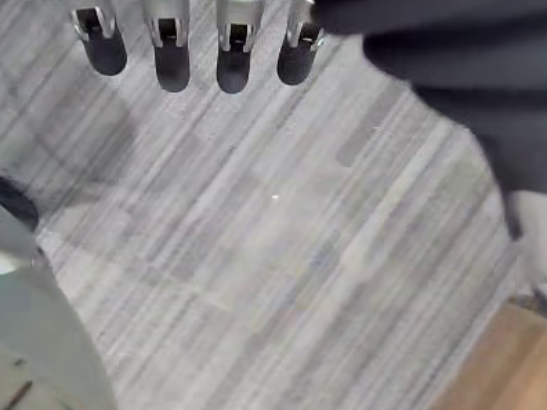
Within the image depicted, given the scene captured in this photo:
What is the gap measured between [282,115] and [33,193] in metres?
0.371

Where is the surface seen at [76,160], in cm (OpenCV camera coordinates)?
(-26.9, -6.0, 56.1)

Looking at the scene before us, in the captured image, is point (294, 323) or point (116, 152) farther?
point (294, 323)

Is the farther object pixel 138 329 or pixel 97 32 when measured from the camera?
pixel 138 329

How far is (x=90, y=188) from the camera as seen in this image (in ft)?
1.889

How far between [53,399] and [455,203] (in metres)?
0.735

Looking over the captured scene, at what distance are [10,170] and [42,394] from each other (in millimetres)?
466

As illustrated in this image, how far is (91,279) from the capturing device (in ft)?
1.985

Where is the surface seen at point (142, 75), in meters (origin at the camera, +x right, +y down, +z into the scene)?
(-0.178, -0.177, 0.565)

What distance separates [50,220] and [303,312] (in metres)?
0.426

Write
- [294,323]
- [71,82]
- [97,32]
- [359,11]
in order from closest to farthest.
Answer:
[359,11] < [97,32] < [71,82] < [294,323]

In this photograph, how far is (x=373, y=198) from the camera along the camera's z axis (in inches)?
28.73

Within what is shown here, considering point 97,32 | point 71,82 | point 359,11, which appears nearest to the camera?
point 359,11

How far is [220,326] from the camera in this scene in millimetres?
693

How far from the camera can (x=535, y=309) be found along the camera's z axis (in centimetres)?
84.4

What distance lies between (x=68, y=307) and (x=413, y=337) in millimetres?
705

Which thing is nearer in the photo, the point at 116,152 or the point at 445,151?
the point at 116,152

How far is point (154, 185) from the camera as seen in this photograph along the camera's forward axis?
1.987ft

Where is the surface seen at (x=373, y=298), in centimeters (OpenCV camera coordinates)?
(16.8, 16.0, 77.9)

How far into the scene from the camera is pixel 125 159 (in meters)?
0.583

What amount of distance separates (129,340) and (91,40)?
0.591 meters

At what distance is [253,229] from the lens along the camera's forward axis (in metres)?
0.675

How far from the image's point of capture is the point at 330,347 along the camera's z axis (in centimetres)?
77.4
